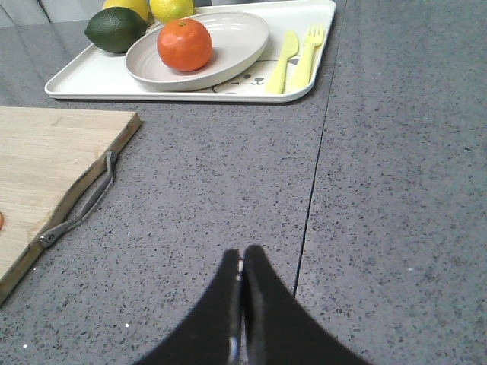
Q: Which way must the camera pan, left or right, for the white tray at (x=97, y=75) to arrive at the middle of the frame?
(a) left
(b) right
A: a
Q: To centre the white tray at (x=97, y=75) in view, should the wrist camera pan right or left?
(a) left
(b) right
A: a
